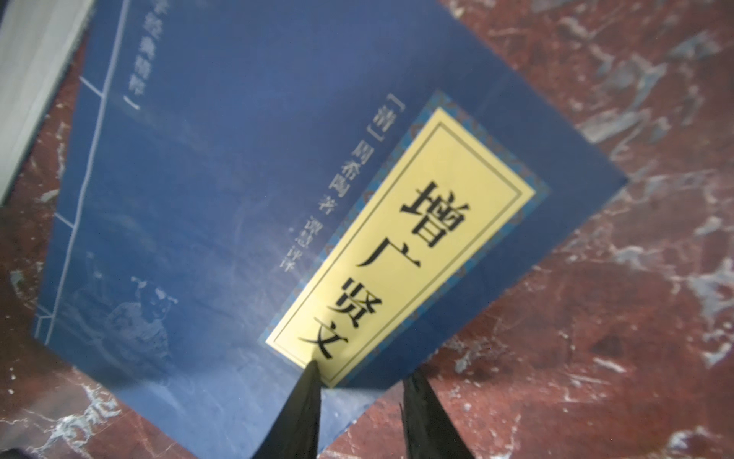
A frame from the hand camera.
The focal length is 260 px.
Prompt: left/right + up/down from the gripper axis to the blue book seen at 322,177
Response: left: 1.1 cm / up: 6.7 cm

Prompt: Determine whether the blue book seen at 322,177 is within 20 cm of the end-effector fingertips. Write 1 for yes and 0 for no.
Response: 1

